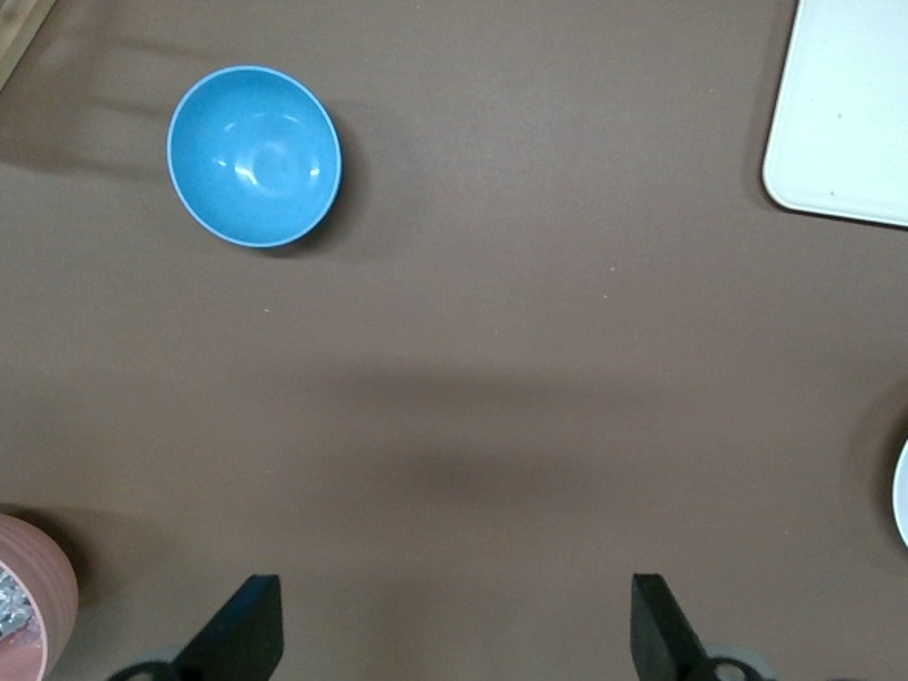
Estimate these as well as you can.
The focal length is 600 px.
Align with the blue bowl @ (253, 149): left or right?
Left.

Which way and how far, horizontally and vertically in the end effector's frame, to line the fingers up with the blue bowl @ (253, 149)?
The gripper should go 7.5 inches left and 8.3 inches up.

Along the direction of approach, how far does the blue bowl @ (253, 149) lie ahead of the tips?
That'd be 13.7 inches.

